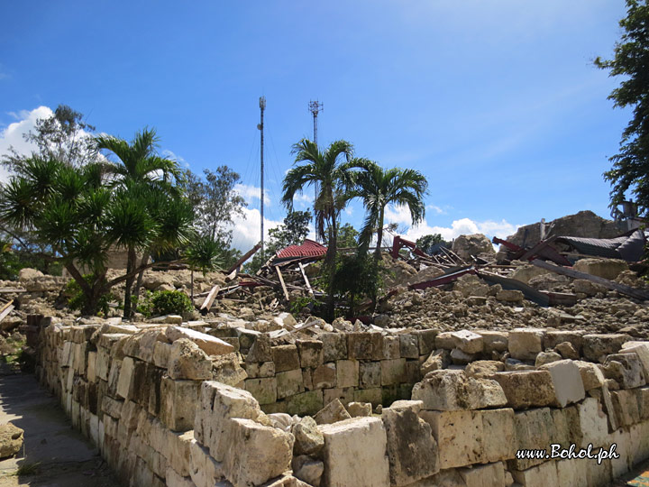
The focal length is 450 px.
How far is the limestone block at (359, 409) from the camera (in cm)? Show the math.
Edges: (346, 409), (372, 409)
Actual size ≈ 27.6 cm
Apparent size = 372 - 346 = 26 px
Depth = focal length * actual size / apparent size = 450 * 27.6 / 26 = 477.7 cm
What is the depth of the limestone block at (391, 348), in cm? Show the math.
Edges: (391, 335), (391, 359)
Actual size ≈ 39.3 cm
Apparent size = 359 - 335 = 24 px
Depth = focal length * actual size / apparent size = 450 * 39.3 / 24 = 736.9 cm
